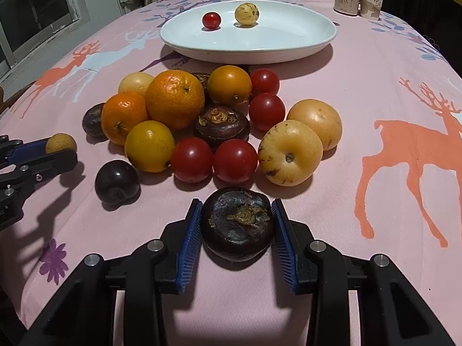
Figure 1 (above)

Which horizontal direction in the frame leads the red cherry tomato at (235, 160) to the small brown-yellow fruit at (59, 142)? left
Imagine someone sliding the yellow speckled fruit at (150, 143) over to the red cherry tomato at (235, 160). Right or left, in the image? right
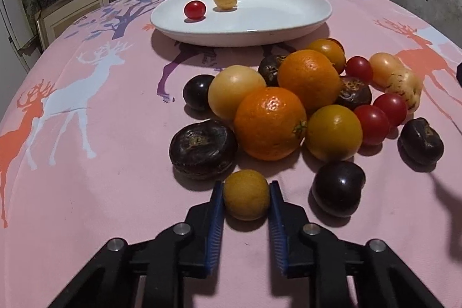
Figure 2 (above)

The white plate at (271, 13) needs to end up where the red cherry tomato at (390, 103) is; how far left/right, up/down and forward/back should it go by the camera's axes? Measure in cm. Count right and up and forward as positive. [7.2, -15.9, -15.3]
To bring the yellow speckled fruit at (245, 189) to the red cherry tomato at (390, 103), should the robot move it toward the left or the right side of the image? right
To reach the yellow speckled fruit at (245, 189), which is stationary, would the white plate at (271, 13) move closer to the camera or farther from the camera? closer
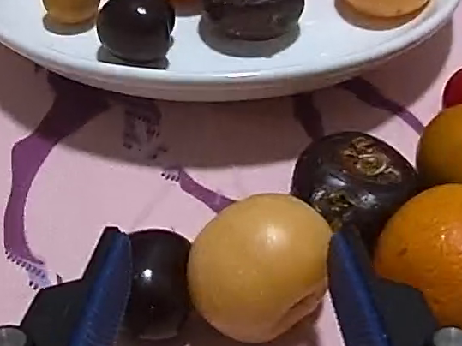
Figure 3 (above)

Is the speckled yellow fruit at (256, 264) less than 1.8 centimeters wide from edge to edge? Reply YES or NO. NO
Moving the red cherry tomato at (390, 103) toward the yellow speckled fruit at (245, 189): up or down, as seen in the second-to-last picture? down
